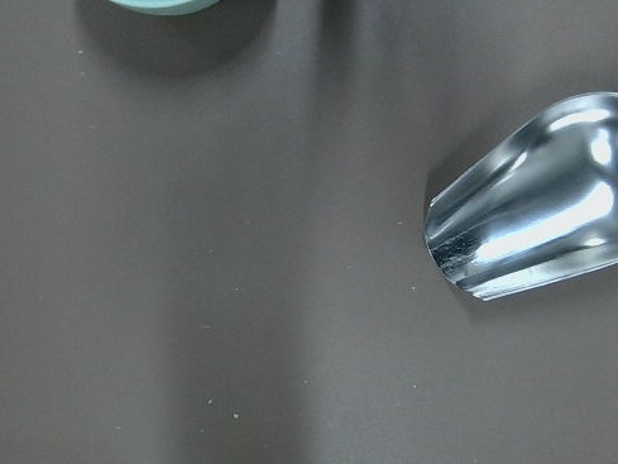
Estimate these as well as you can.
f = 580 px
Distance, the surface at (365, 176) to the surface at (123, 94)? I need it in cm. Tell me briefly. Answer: Straight line: 16.9 cm.
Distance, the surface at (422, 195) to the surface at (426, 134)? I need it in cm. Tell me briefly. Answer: Straight line: 3.9 cm.
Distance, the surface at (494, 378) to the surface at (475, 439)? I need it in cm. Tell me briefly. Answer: Straight line: 4.1 cm.
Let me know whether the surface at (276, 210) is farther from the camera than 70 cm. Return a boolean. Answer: False
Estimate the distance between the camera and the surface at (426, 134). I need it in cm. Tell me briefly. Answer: That's 37.5 cm.
